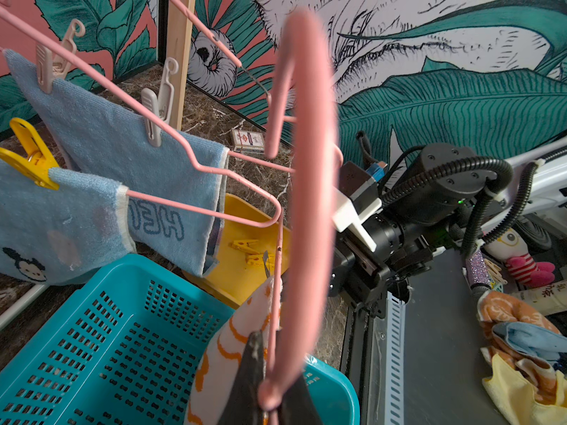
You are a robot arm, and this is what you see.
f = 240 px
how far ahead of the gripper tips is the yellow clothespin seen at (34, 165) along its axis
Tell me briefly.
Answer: The yellow clothespin seen at (34, 165): 9.3cm.
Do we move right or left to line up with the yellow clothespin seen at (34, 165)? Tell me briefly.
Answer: Left, I think.
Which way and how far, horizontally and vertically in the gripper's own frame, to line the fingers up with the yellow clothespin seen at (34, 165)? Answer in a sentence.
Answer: It's 15.5cm left and 3.8cm up.
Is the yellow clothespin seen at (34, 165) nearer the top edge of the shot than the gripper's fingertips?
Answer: Yes.
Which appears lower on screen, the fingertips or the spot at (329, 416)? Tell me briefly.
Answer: The spot at (329, 416) is lower in the photo.
